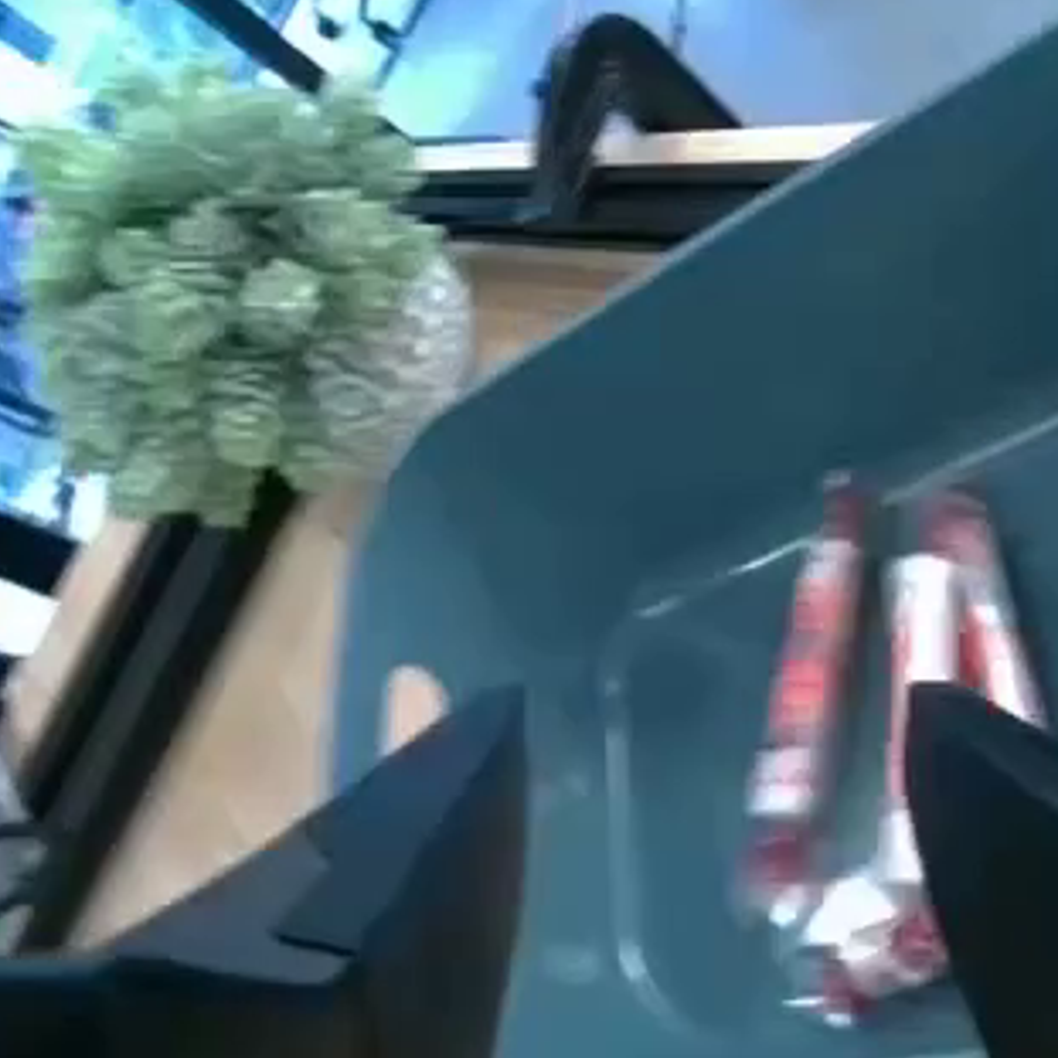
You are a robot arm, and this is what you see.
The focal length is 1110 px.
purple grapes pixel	not in the image
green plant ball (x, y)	column 216, row 335
